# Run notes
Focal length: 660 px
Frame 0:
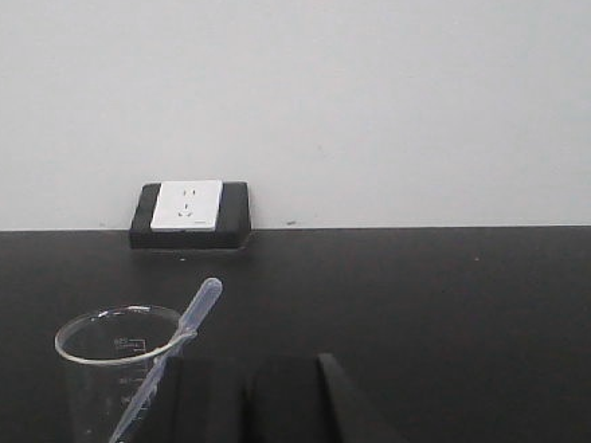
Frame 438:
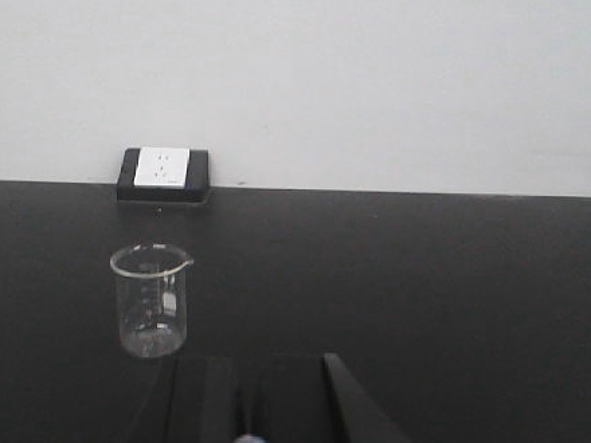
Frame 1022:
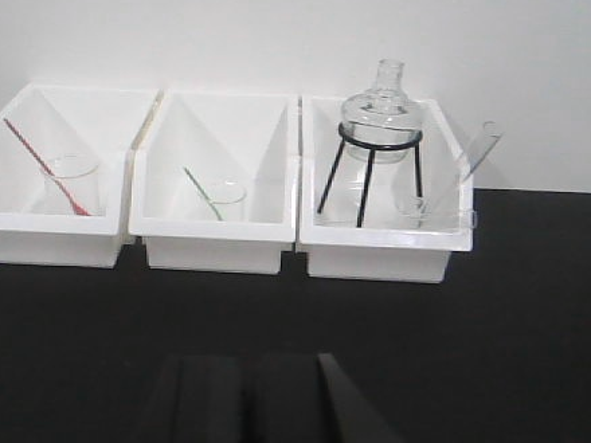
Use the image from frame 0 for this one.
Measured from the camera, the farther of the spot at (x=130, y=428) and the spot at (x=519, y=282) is the spot at (x=519, y=282).
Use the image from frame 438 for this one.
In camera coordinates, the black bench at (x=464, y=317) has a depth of 748mm.
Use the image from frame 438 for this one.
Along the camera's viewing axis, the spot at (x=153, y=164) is 1105mm out.
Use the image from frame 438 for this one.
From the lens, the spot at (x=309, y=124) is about 1122mm away.
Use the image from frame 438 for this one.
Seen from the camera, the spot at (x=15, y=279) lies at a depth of 799mm.
